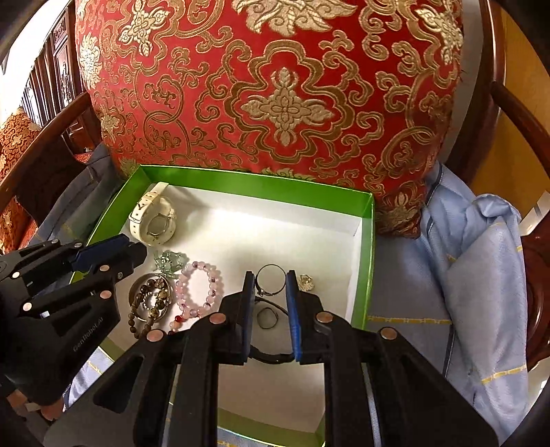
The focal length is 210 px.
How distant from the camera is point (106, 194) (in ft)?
0.92

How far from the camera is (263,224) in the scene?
0.24 meters

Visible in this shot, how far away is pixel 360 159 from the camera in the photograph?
13.9 cm

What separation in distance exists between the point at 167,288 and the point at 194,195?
11.5 cm

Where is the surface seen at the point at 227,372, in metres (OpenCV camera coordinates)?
(-0.041, 0.135, 0.154)

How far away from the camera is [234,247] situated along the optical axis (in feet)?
0.75

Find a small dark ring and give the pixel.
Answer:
(266, 318)

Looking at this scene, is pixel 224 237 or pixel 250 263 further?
pixel 224 237

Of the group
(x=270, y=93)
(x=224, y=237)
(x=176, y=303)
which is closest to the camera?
(x=270, y=93)

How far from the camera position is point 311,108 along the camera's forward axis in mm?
119

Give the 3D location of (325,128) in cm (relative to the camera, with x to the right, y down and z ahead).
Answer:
(3.5, -6.3, 12.8)

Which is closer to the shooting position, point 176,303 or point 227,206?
point 176,303

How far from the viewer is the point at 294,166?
0.540ft

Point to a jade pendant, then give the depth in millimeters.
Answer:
[169,261], 216 millimeters

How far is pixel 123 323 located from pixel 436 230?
36.9cm

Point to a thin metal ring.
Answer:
[272, 280]

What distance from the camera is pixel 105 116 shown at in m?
0.17

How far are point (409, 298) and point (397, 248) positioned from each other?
0.06 metres

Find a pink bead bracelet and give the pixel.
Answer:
(199, 289)

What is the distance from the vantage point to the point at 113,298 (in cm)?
8.1

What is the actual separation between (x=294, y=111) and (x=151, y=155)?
0.17m
